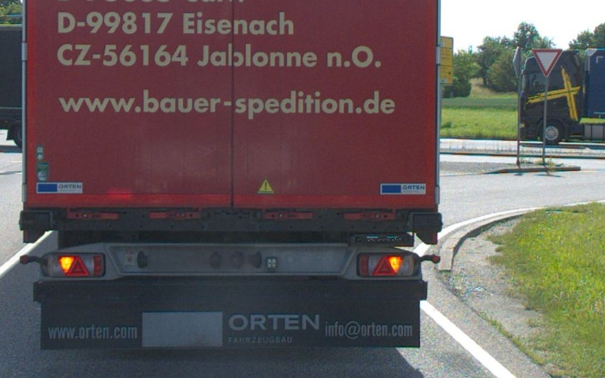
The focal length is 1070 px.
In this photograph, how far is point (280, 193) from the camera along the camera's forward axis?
6.49 meters

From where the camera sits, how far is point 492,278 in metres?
10.7

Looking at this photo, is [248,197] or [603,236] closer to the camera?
[248,197]

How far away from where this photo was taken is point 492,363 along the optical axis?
677 centimetres

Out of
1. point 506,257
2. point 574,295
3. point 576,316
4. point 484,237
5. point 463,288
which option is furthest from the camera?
point 484,237

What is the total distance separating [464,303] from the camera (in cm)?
910

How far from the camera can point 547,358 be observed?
23.2ft

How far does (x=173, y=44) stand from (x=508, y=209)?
12.4 meters

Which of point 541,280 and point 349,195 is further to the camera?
point 541,280

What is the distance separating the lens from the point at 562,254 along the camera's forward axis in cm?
1266

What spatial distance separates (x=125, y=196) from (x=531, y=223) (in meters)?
10.2

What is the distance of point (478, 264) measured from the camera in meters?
11.5

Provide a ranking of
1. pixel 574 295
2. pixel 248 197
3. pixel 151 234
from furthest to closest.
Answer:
pixel 574 295
pixel 151 234
pixel 248 197

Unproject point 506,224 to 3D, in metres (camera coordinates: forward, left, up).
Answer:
(15.71, -2.93, -0.48)

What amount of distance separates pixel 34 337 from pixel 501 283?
16.6 ft

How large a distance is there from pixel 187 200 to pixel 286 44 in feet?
3.62

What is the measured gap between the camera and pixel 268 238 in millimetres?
8773

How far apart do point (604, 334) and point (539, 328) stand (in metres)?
0.68

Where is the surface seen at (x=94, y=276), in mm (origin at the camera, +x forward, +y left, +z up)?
(6626, 1292, -520)

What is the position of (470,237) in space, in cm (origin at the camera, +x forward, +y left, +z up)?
(1334, -205, -55)

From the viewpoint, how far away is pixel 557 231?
48.6 ft

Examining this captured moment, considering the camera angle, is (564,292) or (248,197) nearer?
(248,197)

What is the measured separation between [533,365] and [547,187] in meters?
17.7
